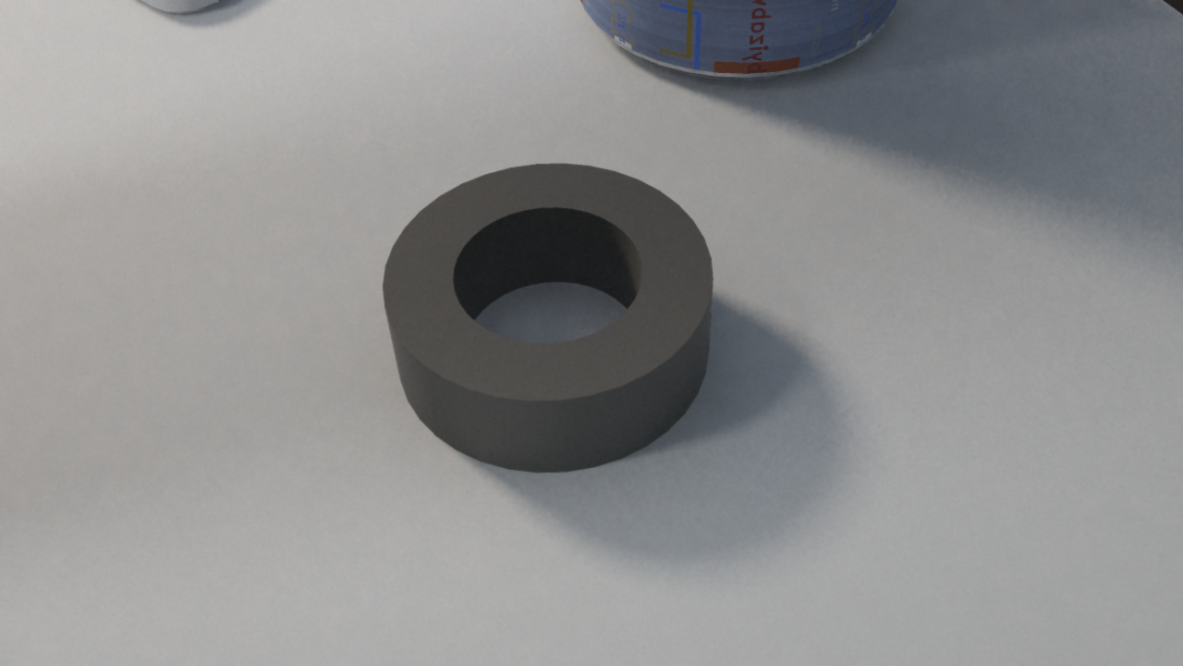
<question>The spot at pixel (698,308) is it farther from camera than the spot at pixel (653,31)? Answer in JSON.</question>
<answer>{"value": false}</answer>
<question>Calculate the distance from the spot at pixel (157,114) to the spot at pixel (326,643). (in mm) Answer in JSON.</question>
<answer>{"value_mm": 138}</answer>
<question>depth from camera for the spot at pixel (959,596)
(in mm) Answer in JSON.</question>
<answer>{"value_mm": 199}</answer>
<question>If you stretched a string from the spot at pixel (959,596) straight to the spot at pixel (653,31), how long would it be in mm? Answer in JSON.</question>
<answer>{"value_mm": 137}</answer>
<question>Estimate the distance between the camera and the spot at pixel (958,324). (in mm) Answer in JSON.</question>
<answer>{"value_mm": 236}</answer>
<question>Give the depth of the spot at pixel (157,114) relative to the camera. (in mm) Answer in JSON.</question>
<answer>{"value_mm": 283}</answer>
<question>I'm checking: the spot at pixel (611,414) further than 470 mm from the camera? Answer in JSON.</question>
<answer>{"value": false}</answer>
